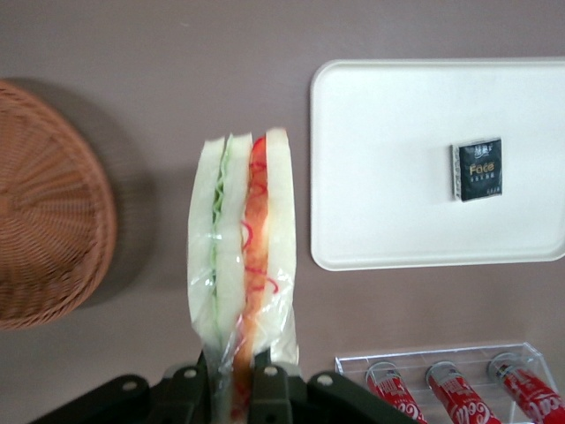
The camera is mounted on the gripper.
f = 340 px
dist the basket at (x=45, y=230) to the sandwich at (x=239, y=252) (centimetres): 39.6
farthest of the point at (x=43, y=72) and the sandwich at (x=239, y=252): point at (x=43, y=72)
distance camera to the basket at (x=45, y=230) (centimetres): 42.1
viewer distance to the tray at (x=389, y=168) (centimetres): 44.5
camera-to-point at (x=86, y=327) distance (centimetres): 48.2
the point at (x=534, y=399) or the point at (x=54, y=161) in front: point at (x=54, y=161)
Euclidean the tray at (x=389, y=168)–the point at (x=43, y=72) (centimetres): 42.9
the point at (x=180, y=124) range from camera (centimetres): 41.6
